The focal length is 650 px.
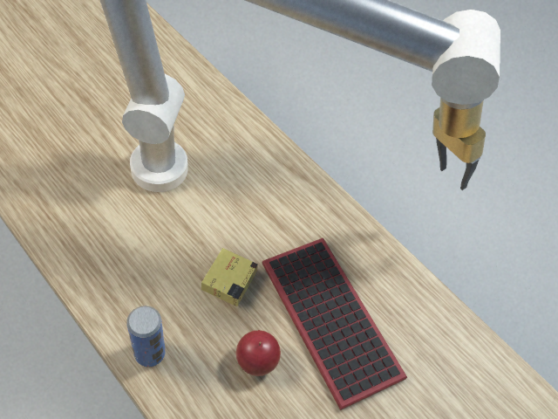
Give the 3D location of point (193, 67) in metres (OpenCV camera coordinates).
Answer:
(-0.198, -0.326, 1.487)

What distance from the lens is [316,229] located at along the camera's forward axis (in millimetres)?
1273

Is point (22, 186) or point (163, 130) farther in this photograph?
point (22, 186)

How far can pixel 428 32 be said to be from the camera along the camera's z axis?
2.853 ft

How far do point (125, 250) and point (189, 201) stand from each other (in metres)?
0.163

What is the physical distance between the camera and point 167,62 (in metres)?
1.489

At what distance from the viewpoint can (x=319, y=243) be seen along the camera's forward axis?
4.054 ft

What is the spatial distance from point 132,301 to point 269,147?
0.444 m

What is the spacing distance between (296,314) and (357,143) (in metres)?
1.445

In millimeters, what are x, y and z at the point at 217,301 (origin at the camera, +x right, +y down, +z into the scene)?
(-111, 166, 1165)

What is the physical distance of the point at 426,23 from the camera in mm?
872

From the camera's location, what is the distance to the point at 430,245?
89.51 inches

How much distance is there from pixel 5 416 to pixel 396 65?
1988 mm

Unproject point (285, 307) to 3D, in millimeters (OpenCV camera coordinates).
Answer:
(12, 177, 1170)

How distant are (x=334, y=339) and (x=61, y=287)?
494 mm

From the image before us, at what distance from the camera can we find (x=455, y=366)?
1143 millimetres

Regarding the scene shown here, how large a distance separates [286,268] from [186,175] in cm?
28.9

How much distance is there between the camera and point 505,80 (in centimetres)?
277.6

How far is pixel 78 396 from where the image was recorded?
73.28 inches
